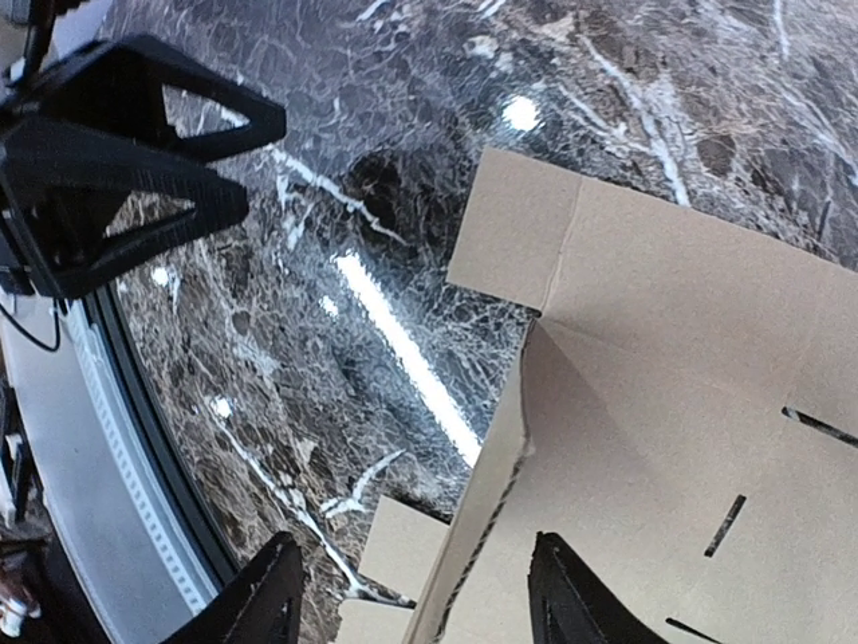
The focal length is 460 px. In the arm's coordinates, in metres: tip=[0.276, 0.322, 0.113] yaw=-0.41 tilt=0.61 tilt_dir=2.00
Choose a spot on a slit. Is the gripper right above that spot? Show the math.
Slit: pixel (740, 499)
Where the gripper would land: (531, 436)
Gap right in the picture ≈ 0.091 m
Gap up in the picture ≈ -0.021 m
Picture right, in the arm's axes = (cos(yaw), sin(yaw)) = (cos(-0.41), sin(-0.41)) = (0.917, -0.399)
Picture up, in the arm's axes = (-sin(yaw), cos(yaw)) = (0.399, 0.917)
Move = gap right × picture right + gap up × picture up = 0.091 × (0.917, -0.399) + (-0.021) × (0.399, 0.917) = (0.075, -0.056) m
Target = tip + move = (0.276, 0.322) + (0.075, -0.056) = (0.351, 0.266) m
Length of the move = √(0.075² + (-0.056)²) = 0.094 m
Lined up (within 0.02 m)? 0.094 ≥ 0.02, so no
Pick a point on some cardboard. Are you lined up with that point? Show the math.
Cardboard: pixel (687, 328)
Where the gripper would land: (531, 436)
Gap right in the picture ≈ 0.061 m
Gap up in the picture ≈ 0.046 m
Picture right, in the arm's axes = (cos(yaw), sin(yaw)) = (cos(-0.41), sin(-0.41)) = (0.917, -0.399)
Picture up, in the arm's axes = (-sin(yaw), cos(yaw)) = (0.399, 0.917)
Move = gap right × picture right + gap up × picture up = 0.061 × (0.917, -0.399) + 0.046 × (0.399, 0.917) = (0.074, 0.018) m
Target = tip + move = (0.276, 0.322) + (0.074, 0.018) = (0.350, 0.340) m
Length of the move = √(0.074² + 0.018²) = 0.076 m
Lined up (within 0.02 m)? 0.076 ≥ 0.02, so no
